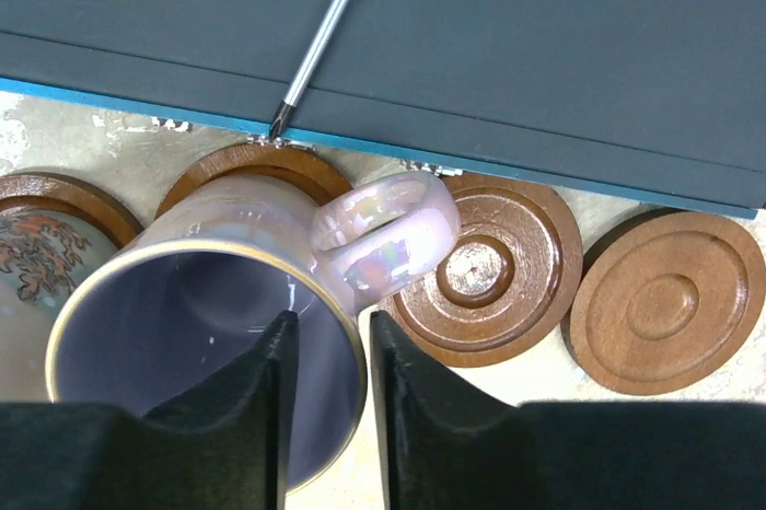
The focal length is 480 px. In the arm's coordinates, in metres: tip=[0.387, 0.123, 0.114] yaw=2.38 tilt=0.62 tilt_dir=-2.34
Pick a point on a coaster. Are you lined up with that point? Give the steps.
Coaster: at (670, 298)
Spot straight below the gripper: (334, 318)
Gap right in the picture: about 0.185 m
Gap up in the picture: about -0.031 m, after correcting for the viewing angle (in raw pixels, the point is above the landing spot)
Picture right, in the arm's axes = (cos(yaw), sin(yaw)) = (cos(2.38), sin(2.38)) = (-0.724, 0.690)
Picture up, in the arm's axes = (-sin(yaw), cos(yaw)) = (-0.690, -0.724)
Move = gap right * picture right + gap up * picture up = 0.185 * (-0.724, 0.690) + (-0.031) * (-0.690, -0.724) = (-0.113, 0.150) m
New position = tip + move = (0.387, 0.123) + (-0.113, 0.150) = (0.274, 0.273) m
Length of the move = sqrt((-0.113)^2 + 0.150^2) = 0.188 m
Lined up (within 0.02 m)? 0.188 >= 0.02, so no
